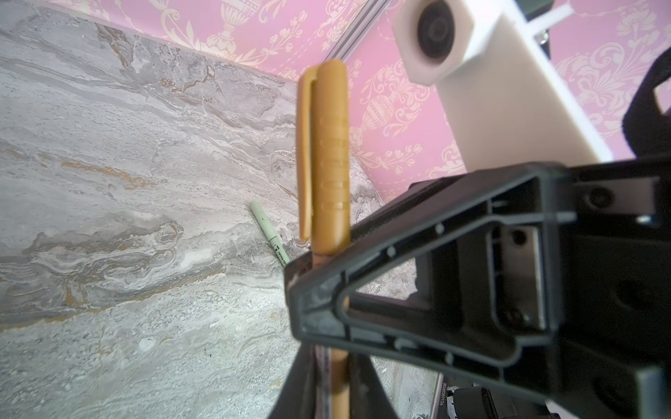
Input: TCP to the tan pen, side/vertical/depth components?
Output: left by 0.3 cm, up by 7.9 cm, forward by 1.4 cm
